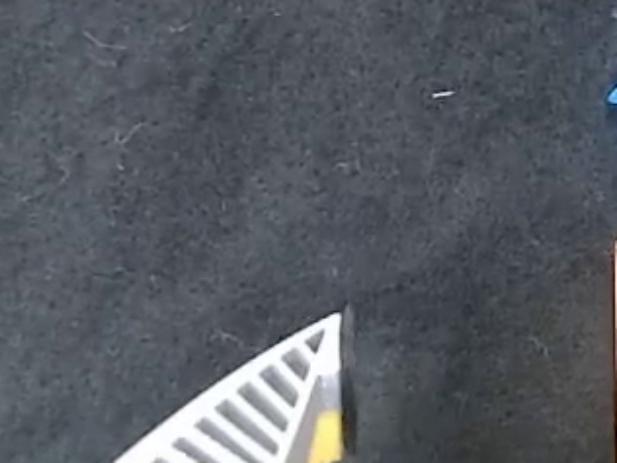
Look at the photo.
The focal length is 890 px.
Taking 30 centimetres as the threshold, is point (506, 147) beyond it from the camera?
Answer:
no
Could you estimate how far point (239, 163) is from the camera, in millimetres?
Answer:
170 millimetres
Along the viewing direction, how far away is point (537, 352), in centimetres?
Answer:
16.5 centimetres
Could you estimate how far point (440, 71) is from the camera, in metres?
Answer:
0.174 metres
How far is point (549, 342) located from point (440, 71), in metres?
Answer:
0.057 metres
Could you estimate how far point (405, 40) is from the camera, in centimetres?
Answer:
17.5 centimetres
